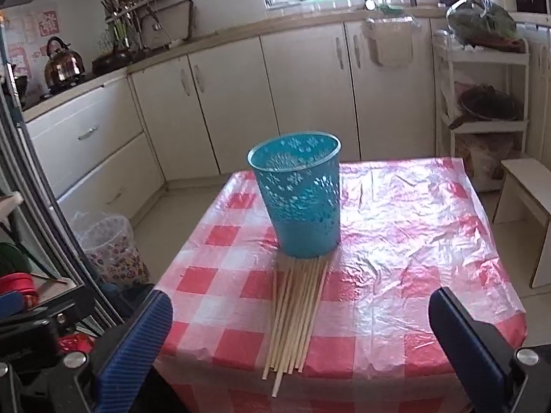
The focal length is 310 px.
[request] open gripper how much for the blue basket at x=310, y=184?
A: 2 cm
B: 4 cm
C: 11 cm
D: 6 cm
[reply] C
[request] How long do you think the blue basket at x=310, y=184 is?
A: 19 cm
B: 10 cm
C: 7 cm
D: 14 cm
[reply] A
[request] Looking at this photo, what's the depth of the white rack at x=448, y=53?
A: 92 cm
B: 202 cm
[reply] A
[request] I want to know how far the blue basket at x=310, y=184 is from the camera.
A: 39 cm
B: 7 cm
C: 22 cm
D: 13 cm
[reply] A
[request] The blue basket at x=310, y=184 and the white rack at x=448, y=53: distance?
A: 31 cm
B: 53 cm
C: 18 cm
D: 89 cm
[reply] D
